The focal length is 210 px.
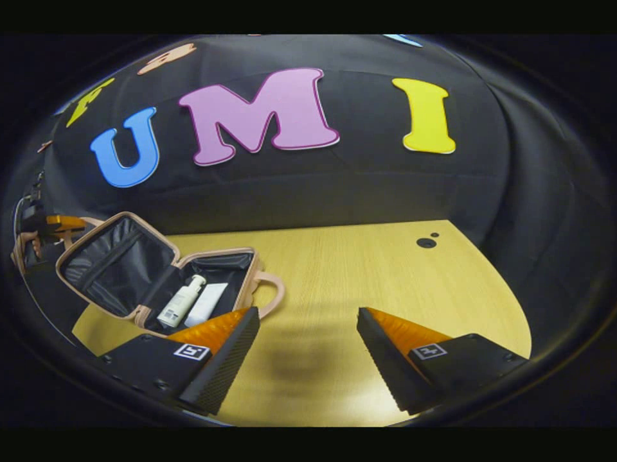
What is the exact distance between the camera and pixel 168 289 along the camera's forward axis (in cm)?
36.4

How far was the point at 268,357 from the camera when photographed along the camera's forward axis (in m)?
0.259

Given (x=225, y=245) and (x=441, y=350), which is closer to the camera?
(x=441, y=350)

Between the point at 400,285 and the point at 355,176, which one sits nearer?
the point at 400,285

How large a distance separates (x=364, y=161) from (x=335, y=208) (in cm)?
17.3

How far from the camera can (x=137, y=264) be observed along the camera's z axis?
385mm

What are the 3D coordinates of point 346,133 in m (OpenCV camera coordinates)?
(0.090, -0.263, 0.424)

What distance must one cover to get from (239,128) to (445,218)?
0.673 meters

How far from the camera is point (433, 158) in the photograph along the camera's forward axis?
44.7 cm

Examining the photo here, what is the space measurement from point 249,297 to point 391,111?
0.569 meters

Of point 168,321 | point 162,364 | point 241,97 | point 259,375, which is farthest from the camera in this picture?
point 241,97

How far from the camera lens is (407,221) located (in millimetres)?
580

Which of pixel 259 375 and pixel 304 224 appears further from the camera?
pixel 304 224

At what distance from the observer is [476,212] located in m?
0.538

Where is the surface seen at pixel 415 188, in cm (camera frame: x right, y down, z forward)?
(30.3, -13.7, 50.8)

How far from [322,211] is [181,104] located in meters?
0.533

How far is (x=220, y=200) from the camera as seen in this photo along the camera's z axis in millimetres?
547

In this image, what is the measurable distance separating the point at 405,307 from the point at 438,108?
0.552 metres

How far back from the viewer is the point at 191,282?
0.418m

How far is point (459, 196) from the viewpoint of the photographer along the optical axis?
1.666ft

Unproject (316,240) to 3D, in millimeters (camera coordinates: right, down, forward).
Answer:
(22, 31, 557)

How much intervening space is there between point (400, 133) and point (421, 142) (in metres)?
0.068

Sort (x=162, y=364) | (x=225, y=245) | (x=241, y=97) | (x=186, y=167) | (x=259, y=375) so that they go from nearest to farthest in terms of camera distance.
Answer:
1. (x=162, y=364)
2. (x=259, y=375)
3. (x=241, y=97)
4. (x=186, y=167)
5. (x=225, y=245)
